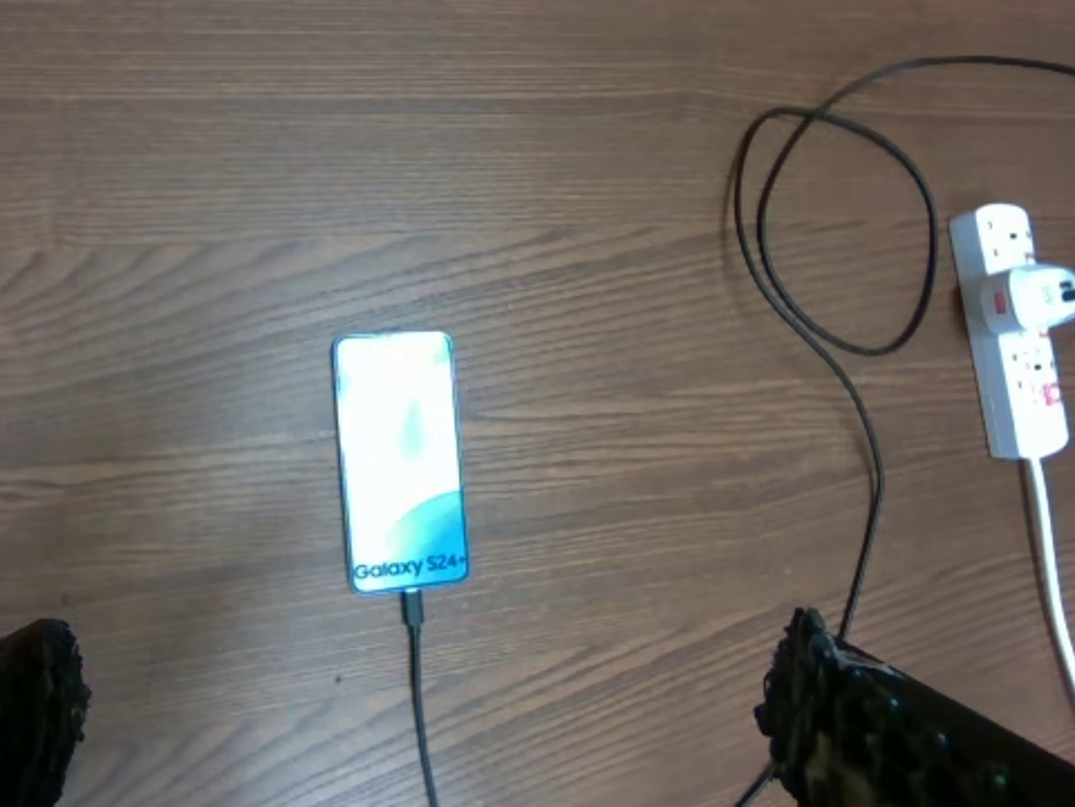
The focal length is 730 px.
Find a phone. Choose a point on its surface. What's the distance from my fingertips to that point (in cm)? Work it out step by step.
Where the fingertips would meet: pixel (431, 662), depth ≈ 9.5 cm
Phone: pixel (395, 368), depth ≈ 45.6 cm
Ahead = object depth − fingertip depth = 45.6 − 9.5 = 36.1 cm
Right of the fingertips ≈ -2.6 cm
Down from the fingertips ≈ -5.6 cm
Total distance = √(ahead² + right² + down²) = √(36.1² + (-2.6)² + (-5.6)²) = 36.6 cm
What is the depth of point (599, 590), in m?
0.492
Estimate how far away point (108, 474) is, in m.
0.413
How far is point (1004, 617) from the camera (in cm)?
59.0
